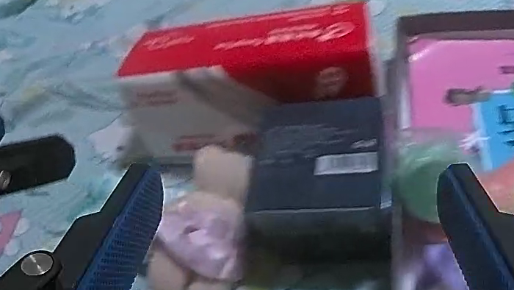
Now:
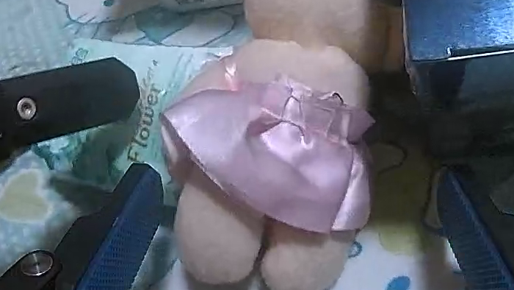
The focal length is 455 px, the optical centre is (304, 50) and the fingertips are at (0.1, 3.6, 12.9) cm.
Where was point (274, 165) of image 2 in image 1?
[193, 247]
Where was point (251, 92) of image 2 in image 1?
[188, 214]
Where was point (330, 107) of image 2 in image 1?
[223, 225]
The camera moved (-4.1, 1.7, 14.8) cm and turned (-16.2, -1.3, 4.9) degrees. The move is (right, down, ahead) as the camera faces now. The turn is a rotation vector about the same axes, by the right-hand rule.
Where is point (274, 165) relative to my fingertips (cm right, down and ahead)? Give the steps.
In image 1: (193, 247)
Lens distortion: too large to triangulate
Estimated depth ≈ 10.3 cm
Right of the camera = (x − centre x) × depth ÷ focal length = (274 − 304) × 10.3 ÷ 455 = -0.7 cm
Down from the camera = (y − centre y) × depth ÷ focal length = (165 − 50) × 10.3 ÷ 455 = 2.6 cm
Offset = (right, down, depth) − fingertips = (-0.7, 2.6, 10.3) − (0.1, 3.6, 12.9) = (-0.8, -1.0, -2.6) cm
Would closing now pinch that exact spot? maybe
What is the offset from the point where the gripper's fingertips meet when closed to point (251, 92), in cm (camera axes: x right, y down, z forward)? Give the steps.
In image 1: (188, 214)
Lens distortion: too large to triangulate
Estimated depth ≈ 11.5 cm
Right of the camera = (x − centre x) × depth ÷ focal length = (251 − 304) × 11.5 ÷ 455 = -1.3 cm
Down from the camera = (y − centre y) × depth ÷ focal length = (92 − 50) × 11.5 ÷ 455 = 1.1 cm
Offset = (right, down, depth) − fingertips = (-1.3, 1.1, 11.5) − (0.1, 3.6, 12.9) = (-1.4, -2.5, -1.4) cm
Would closing now pinch that exact spot? no
